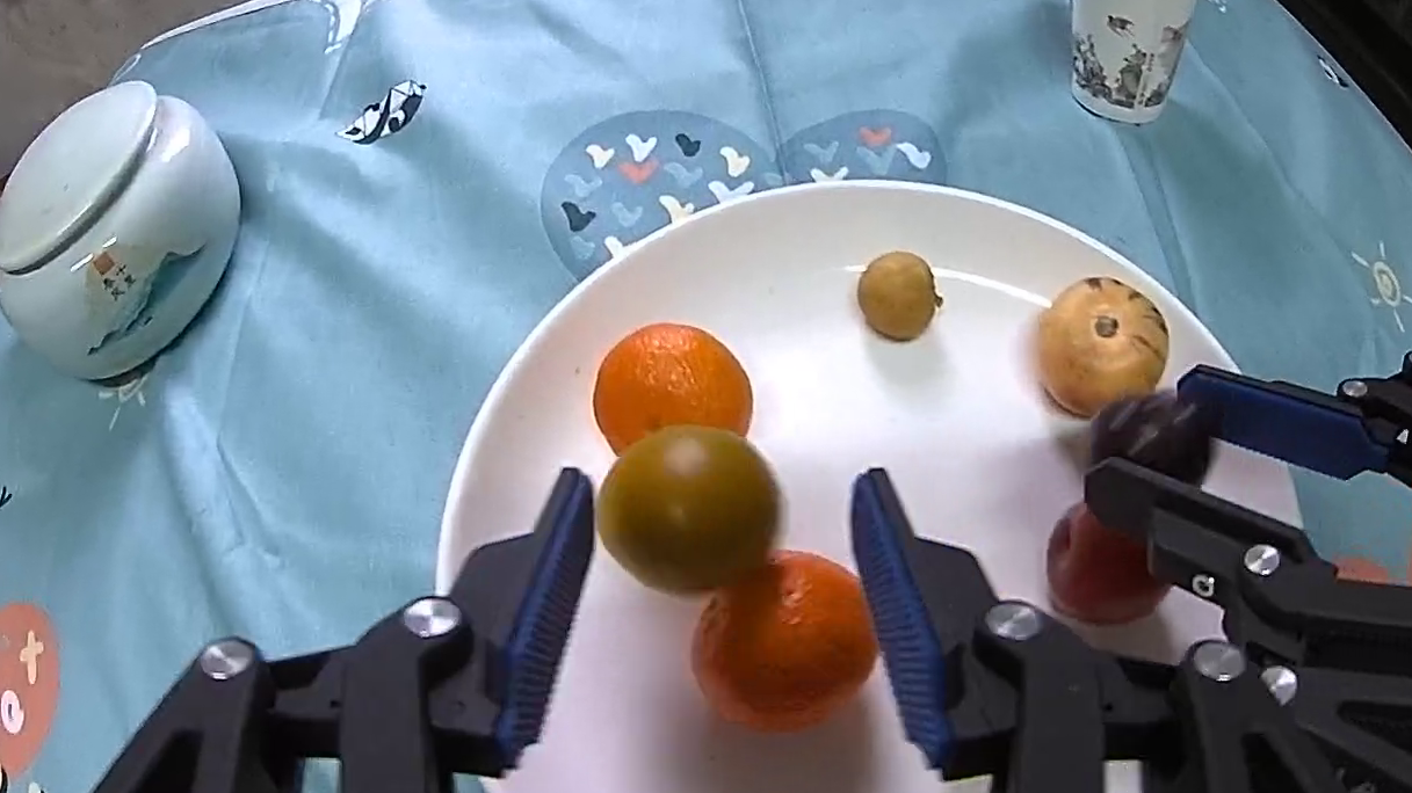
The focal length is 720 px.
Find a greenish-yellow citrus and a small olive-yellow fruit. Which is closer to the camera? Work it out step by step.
Greenish-yellow citrus: pixel (686, 509), depth ≈ 12.9 cm
Small olive-yellow fruit: pixel (897, 292), depth ≈ 22.6 cm
Comparison: 12.9 < 22.6
Closer to the camera: greenish-yellow citrus
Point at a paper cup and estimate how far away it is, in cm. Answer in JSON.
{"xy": [1132, 36], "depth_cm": 27.1}
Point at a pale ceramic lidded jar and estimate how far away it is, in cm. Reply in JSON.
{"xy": [110, 240], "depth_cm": 19.7}
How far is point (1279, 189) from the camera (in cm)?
27.7
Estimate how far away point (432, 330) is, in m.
0.24
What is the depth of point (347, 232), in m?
0.27
